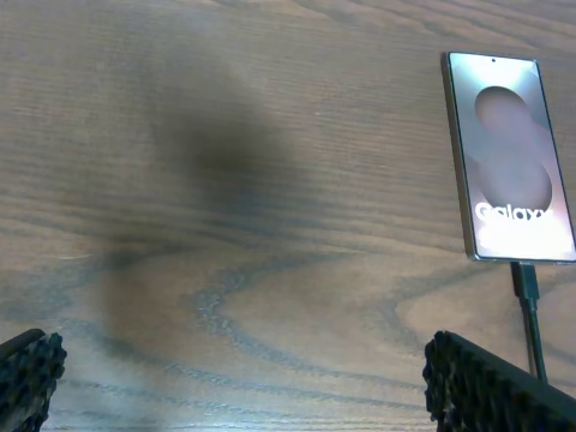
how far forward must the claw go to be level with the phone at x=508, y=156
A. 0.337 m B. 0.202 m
B.
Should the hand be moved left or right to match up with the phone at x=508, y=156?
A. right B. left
A.
